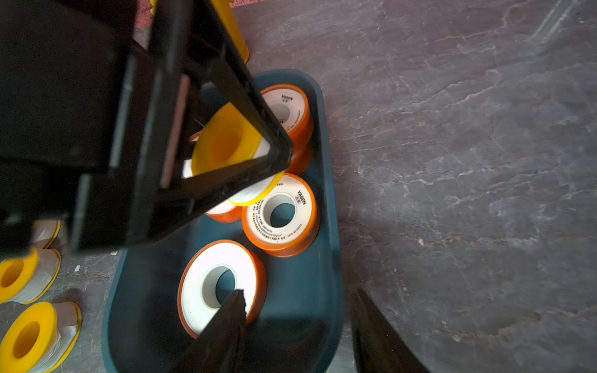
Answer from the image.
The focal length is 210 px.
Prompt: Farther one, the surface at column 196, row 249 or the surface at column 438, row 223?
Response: The surface at column 196, row 249

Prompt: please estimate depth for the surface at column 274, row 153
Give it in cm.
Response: 10.7 cm

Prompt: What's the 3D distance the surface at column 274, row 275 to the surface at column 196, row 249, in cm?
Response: 8.8 cm

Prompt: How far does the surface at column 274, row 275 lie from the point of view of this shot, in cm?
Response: 19.0 cm

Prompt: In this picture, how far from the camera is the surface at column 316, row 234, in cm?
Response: 19.2 cm

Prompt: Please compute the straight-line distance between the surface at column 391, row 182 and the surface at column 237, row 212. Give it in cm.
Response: 15.4 cm

